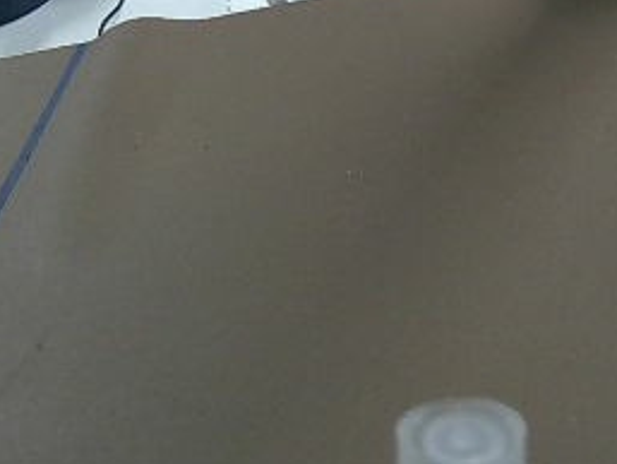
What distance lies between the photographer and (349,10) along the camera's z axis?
716 mm

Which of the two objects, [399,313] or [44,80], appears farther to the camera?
[44,80]

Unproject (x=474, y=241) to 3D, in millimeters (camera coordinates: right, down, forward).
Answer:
(79, 5, 527)

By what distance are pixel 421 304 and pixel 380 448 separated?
0.255 feet

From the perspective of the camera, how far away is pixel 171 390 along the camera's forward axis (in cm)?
52.6

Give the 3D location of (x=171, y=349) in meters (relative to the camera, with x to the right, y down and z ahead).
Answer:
(-0.066, 0.056, 0.544)

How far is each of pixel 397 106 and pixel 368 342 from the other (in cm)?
17.2

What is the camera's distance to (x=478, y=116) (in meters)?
0.594

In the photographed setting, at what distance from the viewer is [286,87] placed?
2.217 feet

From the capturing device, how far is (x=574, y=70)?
1.947 ft

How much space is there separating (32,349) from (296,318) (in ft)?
0.473

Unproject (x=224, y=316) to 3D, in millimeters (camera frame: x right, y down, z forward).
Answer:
(-41, 41, 548)

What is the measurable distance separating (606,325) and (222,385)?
175mm

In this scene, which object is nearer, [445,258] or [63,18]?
[445,258]

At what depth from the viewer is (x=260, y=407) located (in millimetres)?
498

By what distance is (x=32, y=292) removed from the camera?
0.614 metres

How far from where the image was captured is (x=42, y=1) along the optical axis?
110.9 cm

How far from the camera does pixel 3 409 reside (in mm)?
555

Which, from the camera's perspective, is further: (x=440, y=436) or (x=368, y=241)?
(x=368, y=241)

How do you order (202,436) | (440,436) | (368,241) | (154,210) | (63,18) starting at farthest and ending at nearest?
(63,18), (154,210), (368,241), (202,436), (440,436)

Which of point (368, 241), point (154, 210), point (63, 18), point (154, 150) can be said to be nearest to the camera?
point (368, 241)

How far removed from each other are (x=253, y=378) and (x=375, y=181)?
0.432 ft

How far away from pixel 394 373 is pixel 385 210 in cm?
10.7
